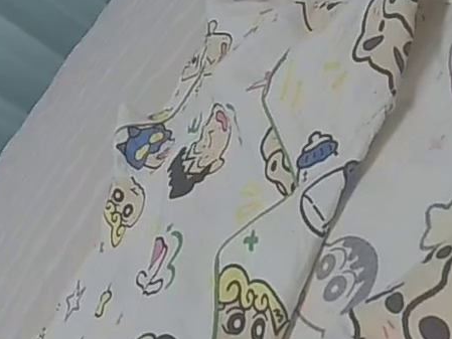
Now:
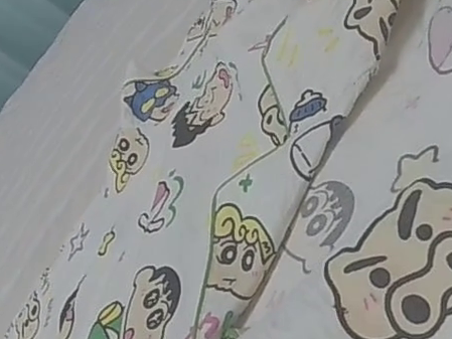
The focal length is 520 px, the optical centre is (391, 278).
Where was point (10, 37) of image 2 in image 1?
[8, 84]
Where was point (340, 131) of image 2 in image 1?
[355, 178]
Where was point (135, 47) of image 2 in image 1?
[128, 89]
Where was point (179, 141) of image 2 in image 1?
[176, 191]
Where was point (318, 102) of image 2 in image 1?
[328, 145]
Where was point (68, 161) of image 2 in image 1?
[64, 211]
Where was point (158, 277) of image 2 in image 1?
out of view
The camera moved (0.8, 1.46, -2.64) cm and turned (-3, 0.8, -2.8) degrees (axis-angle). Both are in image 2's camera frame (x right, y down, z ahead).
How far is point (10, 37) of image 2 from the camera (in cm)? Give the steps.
Match in image 1: (8, 84)
Lens distortion: too large to triangulate
Estimated depth ≈ 119.8 cm
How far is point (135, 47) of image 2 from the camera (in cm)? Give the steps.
Match in image 1: (128, 89)
Lens distortion: too large to triangulate
Estimated depth ≈ 50.7 cm
